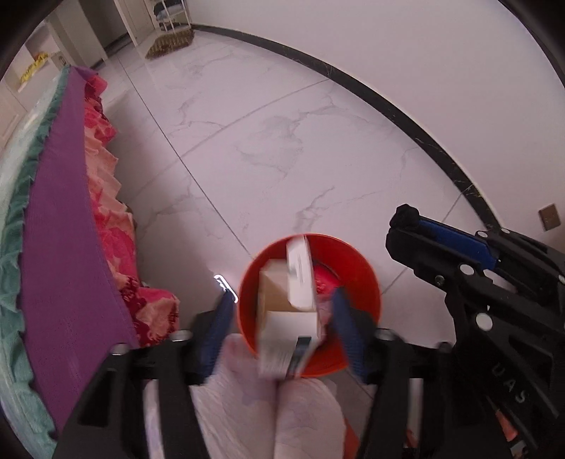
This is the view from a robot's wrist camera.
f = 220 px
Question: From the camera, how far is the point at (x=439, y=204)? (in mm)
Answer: 640 mm.

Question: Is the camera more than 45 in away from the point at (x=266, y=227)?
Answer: Nope.

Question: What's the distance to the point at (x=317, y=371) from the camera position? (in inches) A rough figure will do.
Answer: 11 in.

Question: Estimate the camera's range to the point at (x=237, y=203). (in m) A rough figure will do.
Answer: 0.65 m.

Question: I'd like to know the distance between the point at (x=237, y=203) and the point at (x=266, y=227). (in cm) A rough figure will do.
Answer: 12 cm.

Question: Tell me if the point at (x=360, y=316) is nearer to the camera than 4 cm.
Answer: Nope.

